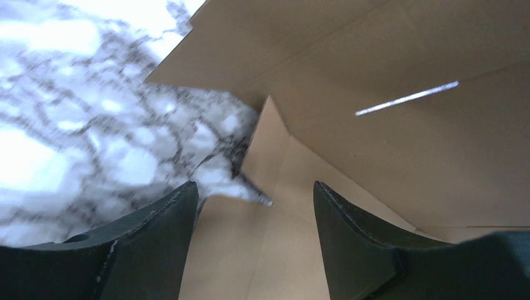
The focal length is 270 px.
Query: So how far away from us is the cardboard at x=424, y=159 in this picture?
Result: approx. 21.3 cm
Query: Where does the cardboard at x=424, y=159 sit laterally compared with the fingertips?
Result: 13.1 cm right
